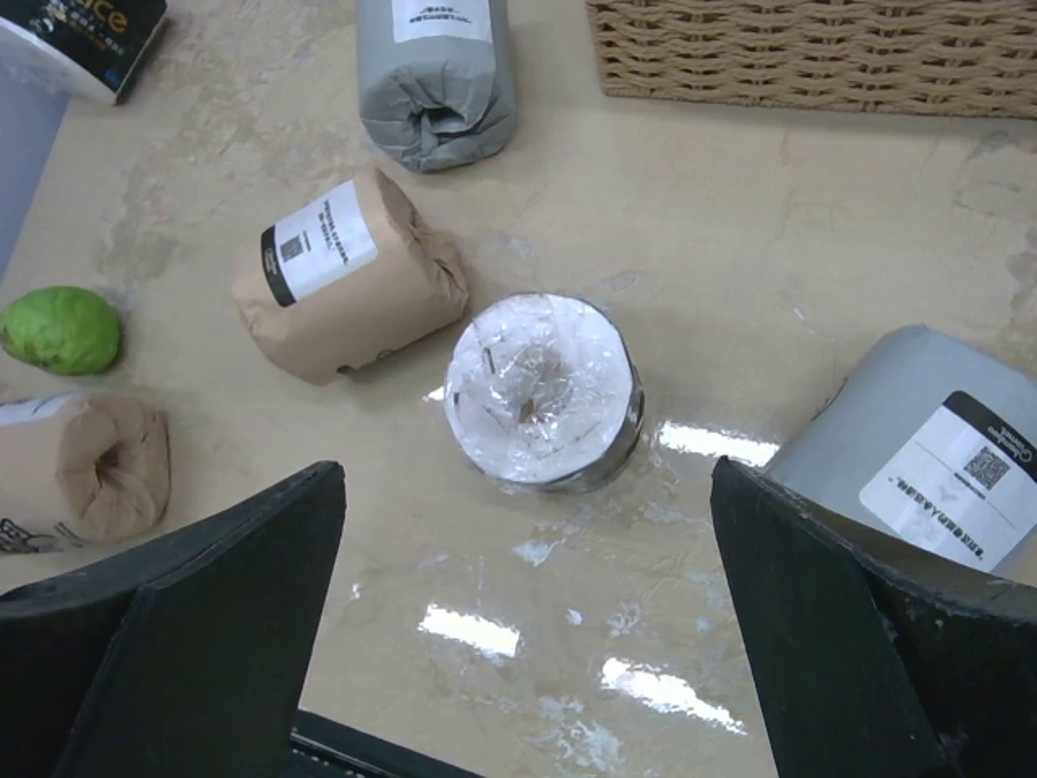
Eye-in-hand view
Suppose a bug flipped the camera feed horizontally. Would the green fruit seen at (59, 331) then show up to the right or left of the tan roll seen at (350, 279)?
Right.
Suppose the picture is shown in a mirror. Does the tan roll seen at (350, 279) then appear on the left?
No.
If the camera image were flipped horizontally, on which side of the grey roll seen at (433, 60) would the green fruit seen at (59, 331) appear, left or right?
Right.
Scrolling through this picture from its upper end, which of the green fruit seen at (59, 331) or the grey roll seen at (433, 60) do you come across first?
The grey roll.
